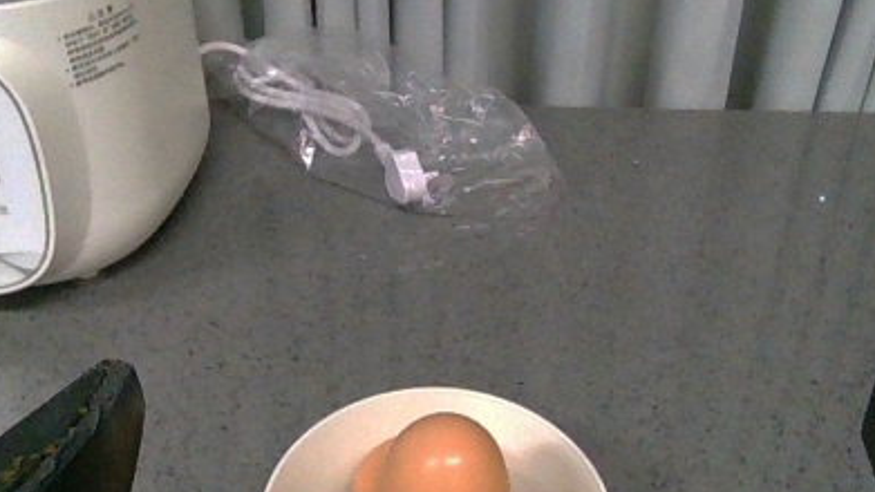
nearer to end effector the round white bowl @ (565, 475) vs the topmost egg - The topmost egg
